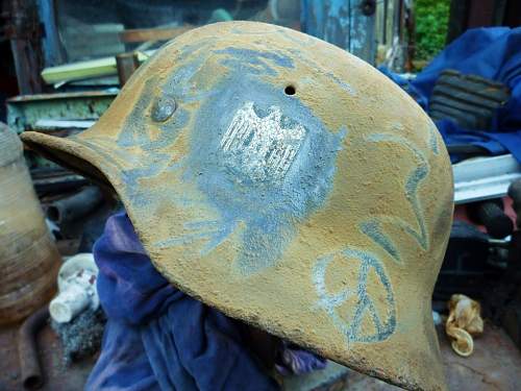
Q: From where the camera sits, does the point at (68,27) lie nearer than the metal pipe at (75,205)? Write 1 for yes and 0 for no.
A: 0
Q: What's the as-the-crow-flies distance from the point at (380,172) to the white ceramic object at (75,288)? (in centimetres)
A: 42.6 centimetres.
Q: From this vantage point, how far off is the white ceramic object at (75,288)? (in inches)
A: 31.9 inches.
